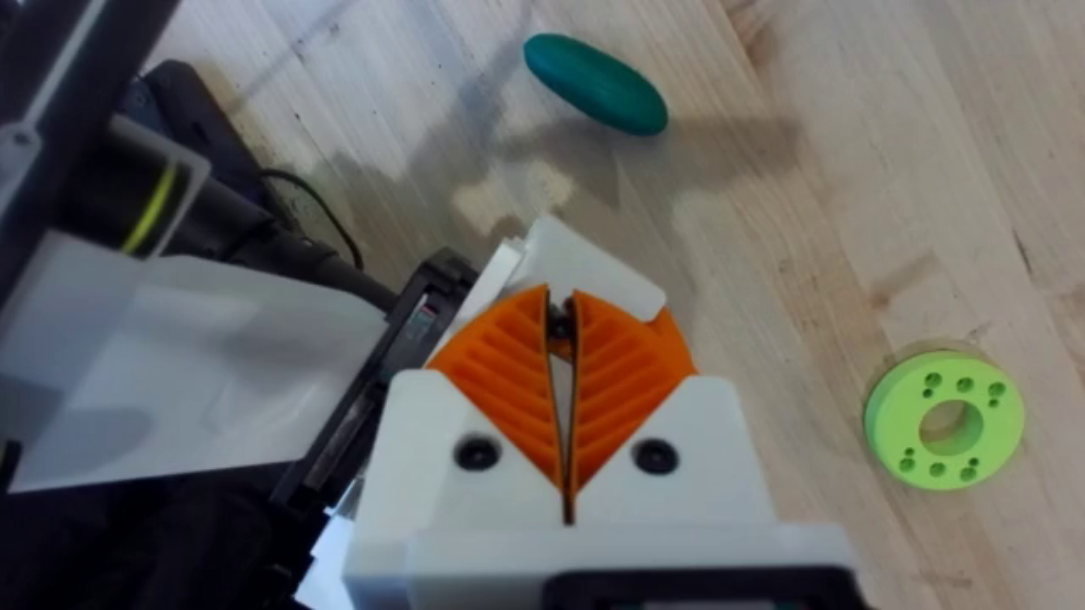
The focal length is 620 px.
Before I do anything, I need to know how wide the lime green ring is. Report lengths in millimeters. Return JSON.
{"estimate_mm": 87}

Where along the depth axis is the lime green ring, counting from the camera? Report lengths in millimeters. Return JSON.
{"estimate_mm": 380}

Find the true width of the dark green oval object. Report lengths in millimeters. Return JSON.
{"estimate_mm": 33}

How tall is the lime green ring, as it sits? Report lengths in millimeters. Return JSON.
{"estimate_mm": 20}

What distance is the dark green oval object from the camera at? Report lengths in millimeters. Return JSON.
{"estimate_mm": 340}

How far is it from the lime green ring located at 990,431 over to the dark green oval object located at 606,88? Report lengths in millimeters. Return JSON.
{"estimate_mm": 313}

